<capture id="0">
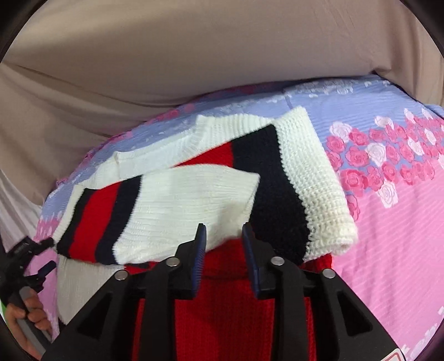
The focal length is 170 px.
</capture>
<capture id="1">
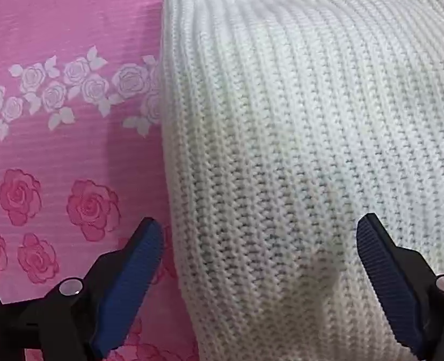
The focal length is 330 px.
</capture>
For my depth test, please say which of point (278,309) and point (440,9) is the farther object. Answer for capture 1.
Point (440,9) lies farther out.
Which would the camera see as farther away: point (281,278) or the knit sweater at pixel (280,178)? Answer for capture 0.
The knit sweater at pixel (280,178) is the more distant one.
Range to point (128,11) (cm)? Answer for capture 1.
Somewhere near 23.2 centimetres.
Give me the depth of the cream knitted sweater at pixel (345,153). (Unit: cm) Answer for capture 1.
13.8 centimetres.
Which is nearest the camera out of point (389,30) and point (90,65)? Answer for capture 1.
The closer one is point (389,30).
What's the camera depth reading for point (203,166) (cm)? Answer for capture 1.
Somewhere near 14.3 centimetres.
